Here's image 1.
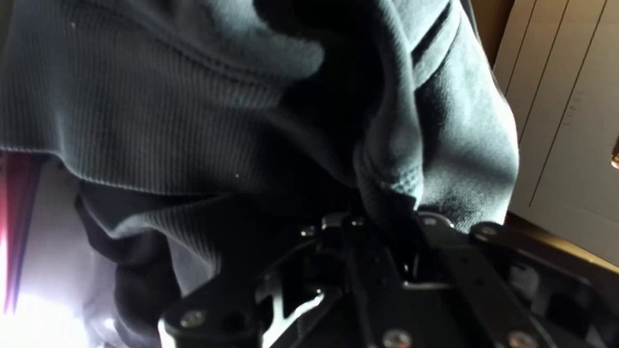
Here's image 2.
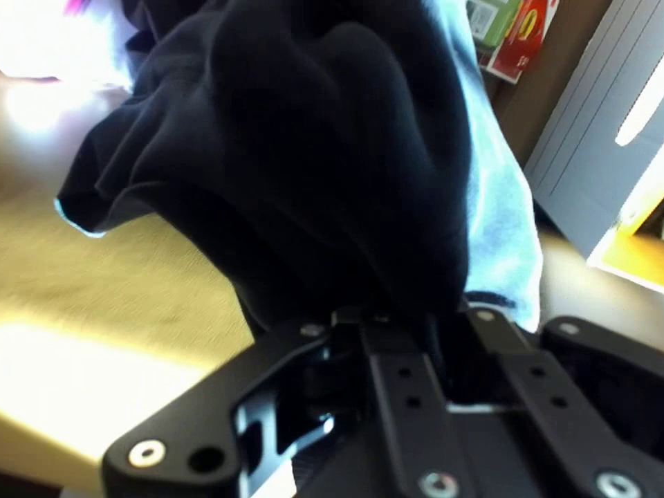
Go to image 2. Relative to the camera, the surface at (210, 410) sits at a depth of 3.7 inches.
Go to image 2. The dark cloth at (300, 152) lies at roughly 5.0 inches from the camera.
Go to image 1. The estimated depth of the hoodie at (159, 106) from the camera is 4.4 inches.
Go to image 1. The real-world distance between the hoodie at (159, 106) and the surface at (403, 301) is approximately 3.6 inches.
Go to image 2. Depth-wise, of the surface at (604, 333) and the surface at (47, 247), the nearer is the surface at (604, 333).
